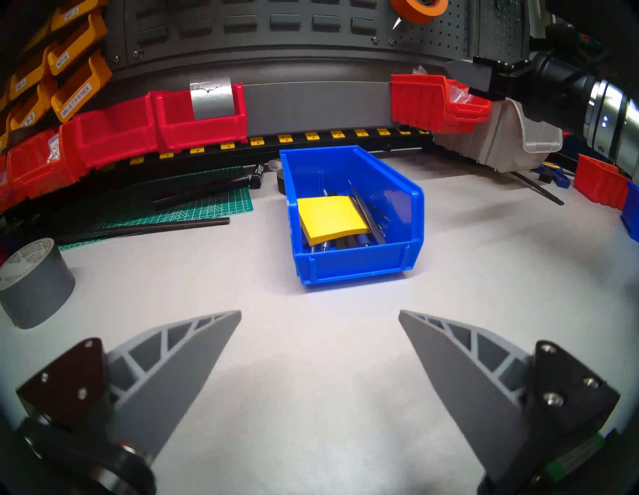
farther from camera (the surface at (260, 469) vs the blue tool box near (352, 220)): the blue tool box near (352, 220)
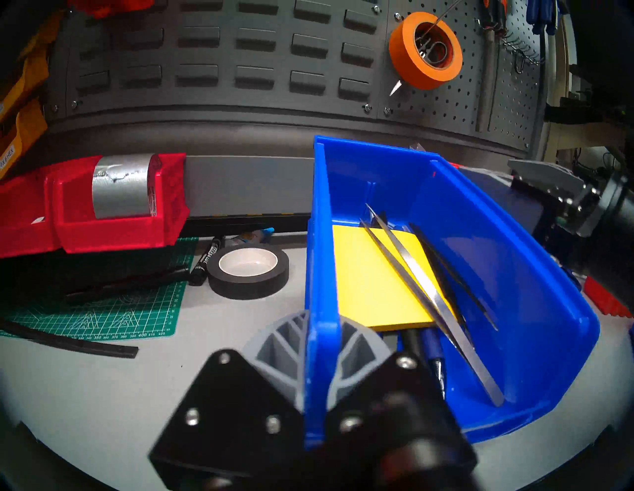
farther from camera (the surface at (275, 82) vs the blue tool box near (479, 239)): the surface at (275, 82)
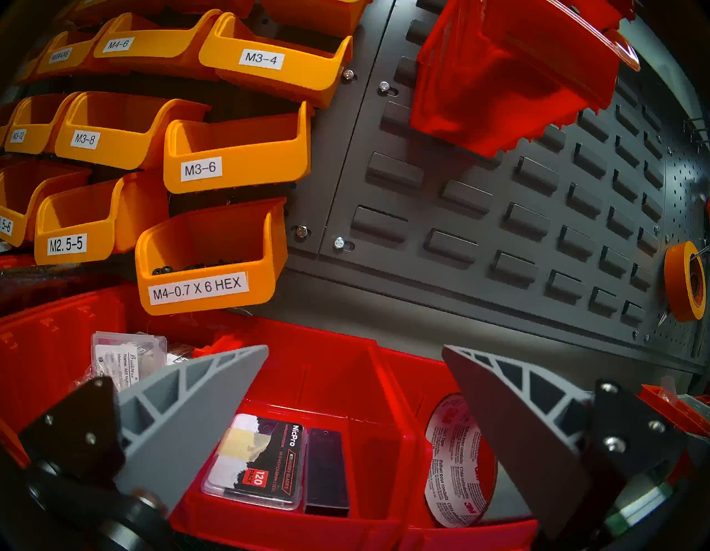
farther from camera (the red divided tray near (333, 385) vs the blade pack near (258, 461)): the red divided tray
